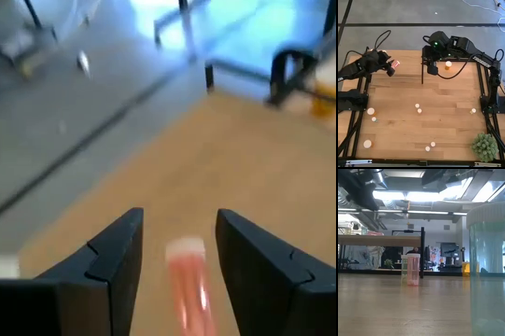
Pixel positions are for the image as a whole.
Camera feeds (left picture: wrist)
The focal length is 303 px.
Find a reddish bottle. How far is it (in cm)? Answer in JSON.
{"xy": [186, 279], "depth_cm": 21.0}
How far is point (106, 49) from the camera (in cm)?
274.1
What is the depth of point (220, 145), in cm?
28.5
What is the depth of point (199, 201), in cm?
25.0
